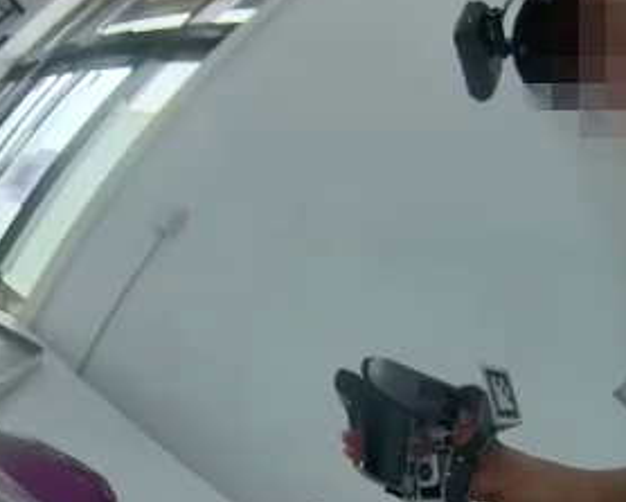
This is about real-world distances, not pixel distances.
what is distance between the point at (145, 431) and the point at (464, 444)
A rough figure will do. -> About 29 in apart.
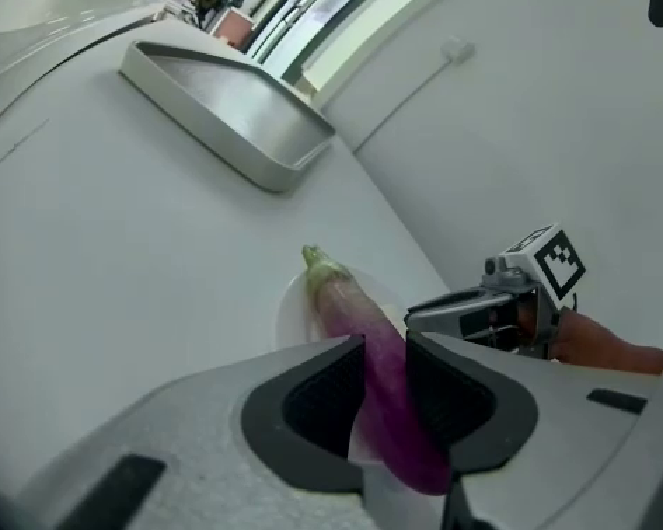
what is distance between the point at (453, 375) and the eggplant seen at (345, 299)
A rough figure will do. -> About 3 in apart.
